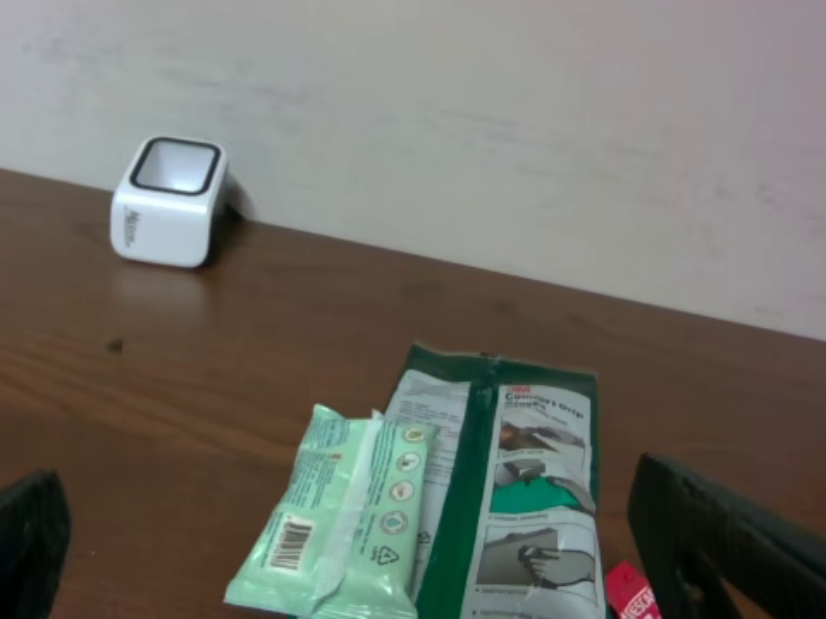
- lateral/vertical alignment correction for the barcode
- Just 24 millimeters left and 138 millimeters down.
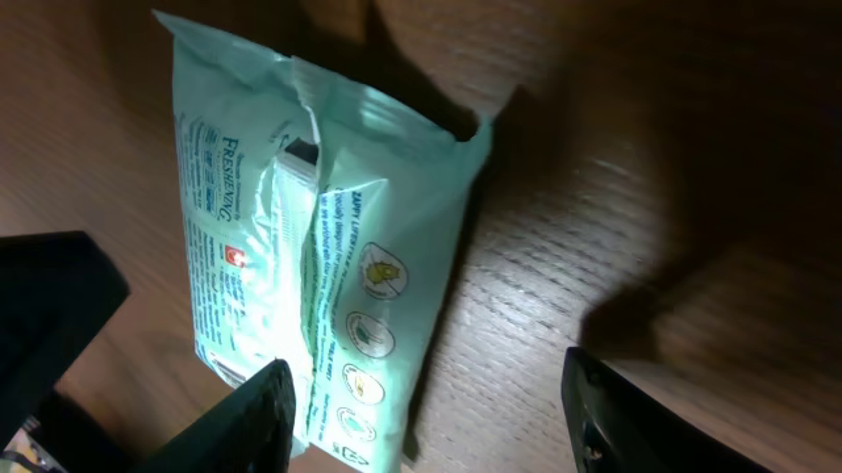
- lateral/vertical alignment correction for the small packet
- Just 16 millimeters left and 48 millimeters up.
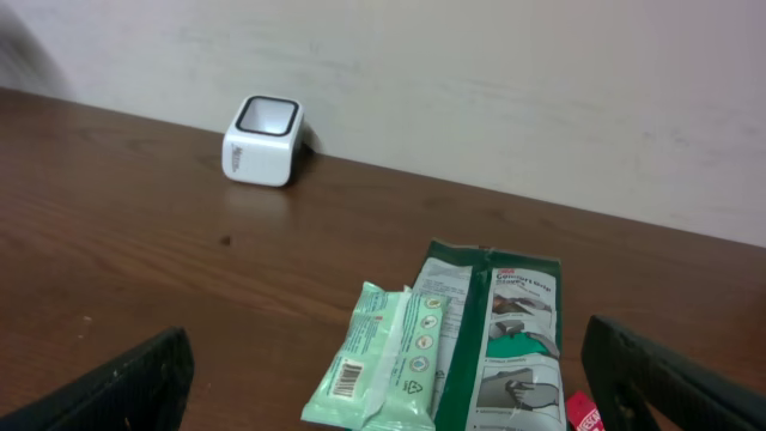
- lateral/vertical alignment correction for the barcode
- Just 21 millimeters left and 136 millimeters down.
